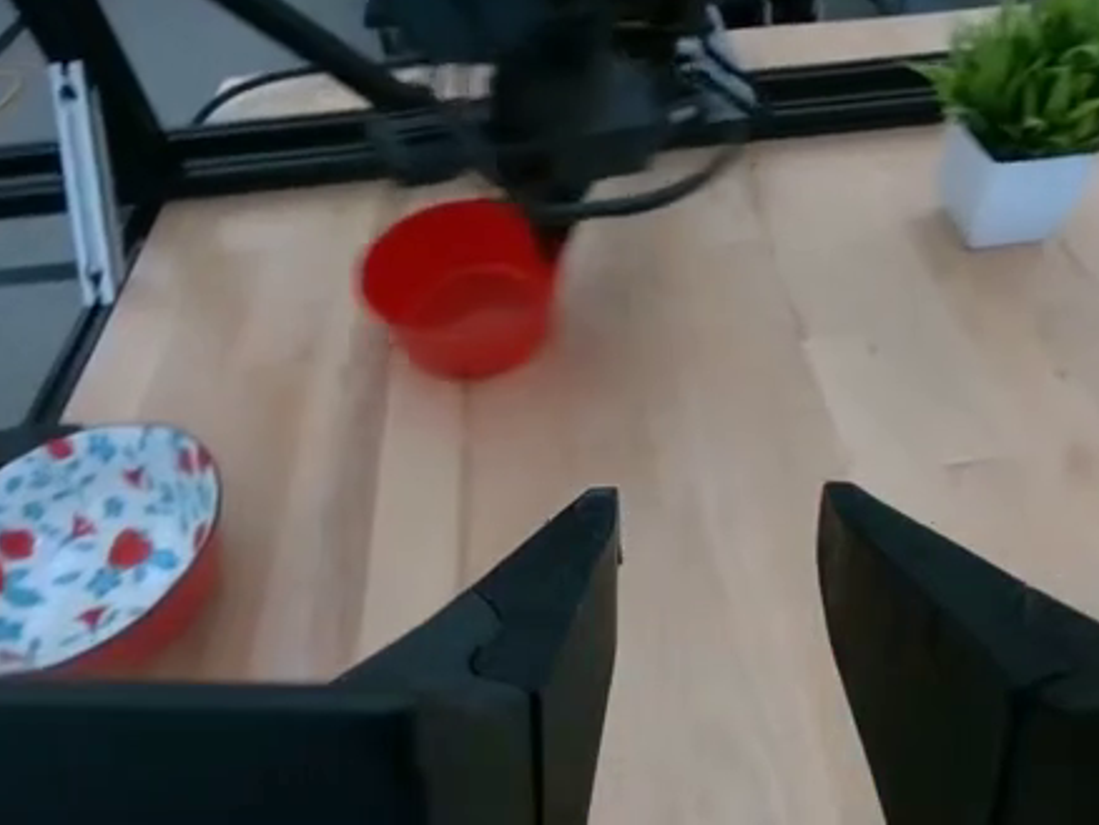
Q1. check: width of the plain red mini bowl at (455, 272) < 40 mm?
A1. no

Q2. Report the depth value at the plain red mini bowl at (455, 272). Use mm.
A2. 492

